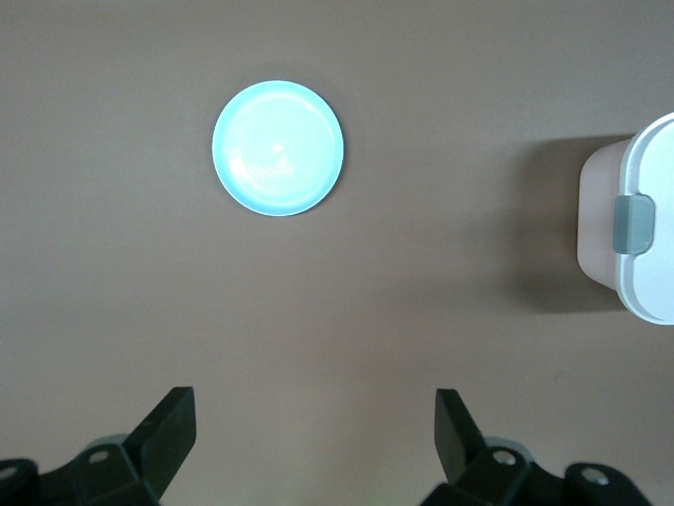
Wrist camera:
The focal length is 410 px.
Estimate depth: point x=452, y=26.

55.8 cm

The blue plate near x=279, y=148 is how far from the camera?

58.3 cm

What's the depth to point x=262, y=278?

61.8 cm

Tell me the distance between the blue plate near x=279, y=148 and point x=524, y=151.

35.2 cm

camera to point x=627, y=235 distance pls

44.4 cm

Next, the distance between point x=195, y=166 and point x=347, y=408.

43.8 cm

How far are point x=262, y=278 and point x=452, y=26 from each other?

44.7 cm

